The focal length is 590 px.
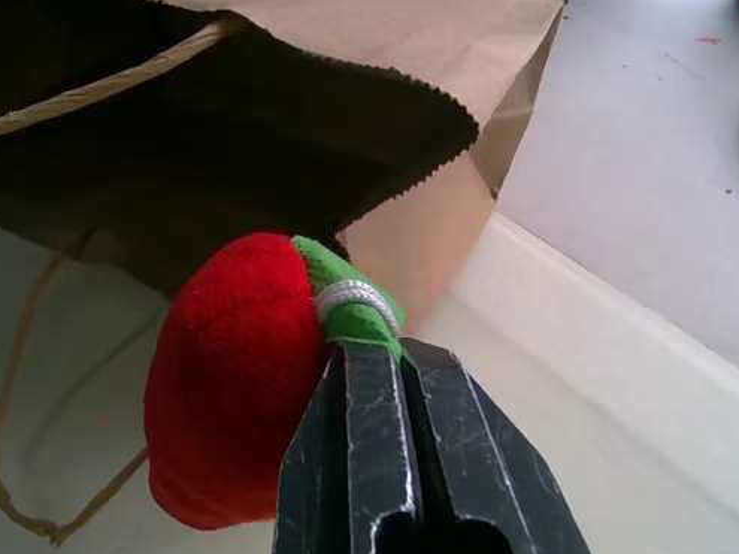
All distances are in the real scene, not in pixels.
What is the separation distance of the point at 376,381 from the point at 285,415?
2.2 cm

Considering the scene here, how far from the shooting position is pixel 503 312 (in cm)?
24.7

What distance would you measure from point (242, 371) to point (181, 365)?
1.1 cm

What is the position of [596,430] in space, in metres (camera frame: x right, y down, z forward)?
(0.081, 0.055, 0.214)

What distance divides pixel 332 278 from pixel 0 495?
6.28 inches

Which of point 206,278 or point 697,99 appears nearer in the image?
point 206,278

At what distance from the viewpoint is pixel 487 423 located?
0.070 m

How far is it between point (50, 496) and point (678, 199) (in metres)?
0.302

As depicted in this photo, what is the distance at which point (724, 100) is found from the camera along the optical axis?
35.1 cm

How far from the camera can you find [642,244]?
0.916 feet

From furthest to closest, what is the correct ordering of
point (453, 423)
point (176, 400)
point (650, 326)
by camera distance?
point (650, 326)
point (176, 400)
point (453, 423)

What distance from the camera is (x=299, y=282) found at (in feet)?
0.316

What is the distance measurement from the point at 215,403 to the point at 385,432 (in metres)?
0.036

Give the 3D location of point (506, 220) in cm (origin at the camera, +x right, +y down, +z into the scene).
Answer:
(6.4, -2.6, 28.0)

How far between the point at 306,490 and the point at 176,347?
43 mm

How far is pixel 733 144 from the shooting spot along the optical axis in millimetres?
328

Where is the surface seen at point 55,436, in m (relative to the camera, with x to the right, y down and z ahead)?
(-0.108, 0.055, 0.195)

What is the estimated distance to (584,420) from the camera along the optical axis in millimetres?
217

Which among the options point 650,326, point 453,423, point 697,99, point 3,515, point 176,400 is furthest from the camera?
point 697,99

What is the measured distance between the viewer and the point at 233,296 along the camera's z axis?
94 millimetres

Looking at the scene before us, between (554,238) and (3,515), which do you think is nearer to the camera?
(3,515)

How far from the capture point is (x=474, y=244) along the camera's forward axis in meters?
0.268

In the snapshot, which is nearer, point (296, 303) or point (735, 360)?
point (296, 303)
